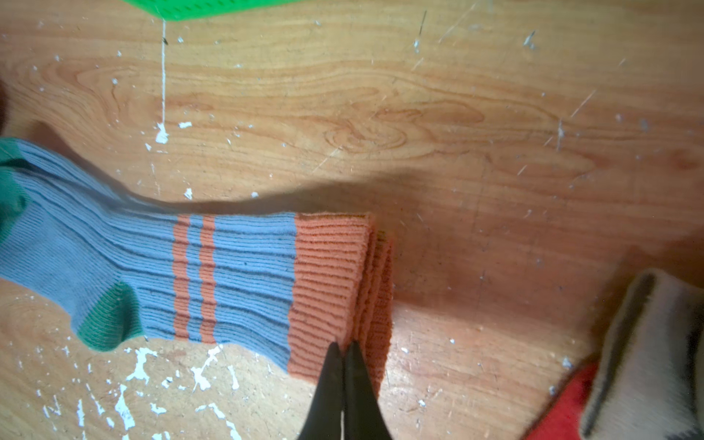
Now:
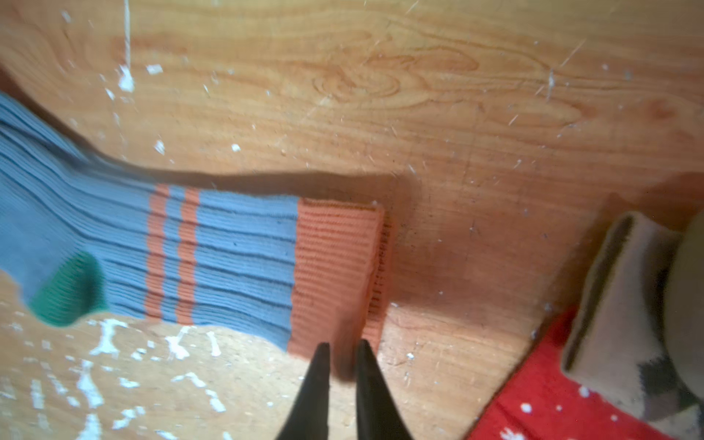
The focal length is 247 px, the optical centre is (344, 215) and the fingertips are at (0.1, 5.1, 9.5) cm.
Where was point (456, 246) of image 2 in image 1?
[466, 295]
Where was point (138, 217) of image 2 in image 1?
[164, 247]
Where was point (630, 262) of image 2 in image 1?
[654, 323]
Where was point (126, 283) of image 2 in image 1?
[157, 308]
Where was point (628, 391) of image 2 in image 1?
out of view
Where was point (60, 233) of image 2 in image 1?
[101, 267]
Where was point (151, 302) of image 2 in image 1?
[179, 323]
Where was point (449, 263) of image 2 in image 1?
[459, 311]
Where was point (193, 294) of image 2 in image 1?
[214, 314]
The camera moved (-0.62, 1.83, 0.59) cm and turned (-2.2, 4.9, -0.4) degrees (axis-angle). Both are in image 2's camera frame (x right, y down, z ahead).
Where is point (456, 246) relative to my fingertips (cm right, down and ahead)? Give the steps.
Same point in image 1: (466, 295)
Lens distortion: small, but non-square pixels can throw off triangulation
Depth ≈ 12.6 cm
Right of the camera = (x − centre x) × depth ÷ focal length = (456 − 344) × 12.6 ÷ 247 = 5.7 cm
Down from the camera = (y − centre y) × depth ÷ focal length = (246 − 215) × 12.6 ÷ 247 = 1.6 cm
From the fingertips = (right, down, depth) − fingertips = (5.7, 1.6, 12.6) − (0.1, 5.1, 9.5) = (5.6, -3.5, 3.1) cm
Between the fingers? no
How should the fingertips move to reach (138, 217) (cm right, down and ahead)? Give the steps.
Same point in image 1: (164, 247)
Lens distortion: small, but non-square pixels can throw off triangulation
Depth ≈ 14.4 cm
Right of the camera = (x − centre x) × depth ÷ focal length = (138 − 344) × 14.4 ÷ 247 = -12.0 cm
Down from the camera = (y − centre y) × depth ÷ focal length = (217 − 215) × 14.4 ÷ 247 = 0.1 cm
From the fingertips = (right, down, depth) − fingertips = (-12.0, 0.1, 14.4) − (0.1, 5.1, 9.5) = (-12.1, -5.0, 4.9) cm
Between the fingers? no
